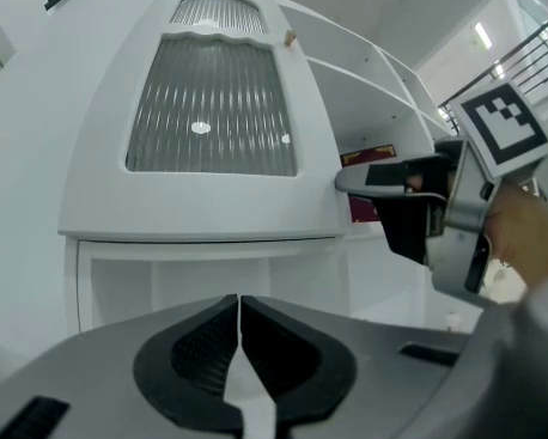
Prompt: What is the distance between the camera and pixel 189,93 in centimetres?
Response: 16.9cm

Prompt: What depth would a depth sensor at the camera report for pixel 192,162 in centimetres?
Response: 15.7cm

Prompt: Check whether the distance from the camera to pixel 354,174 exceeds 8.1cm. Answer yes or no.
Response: yes

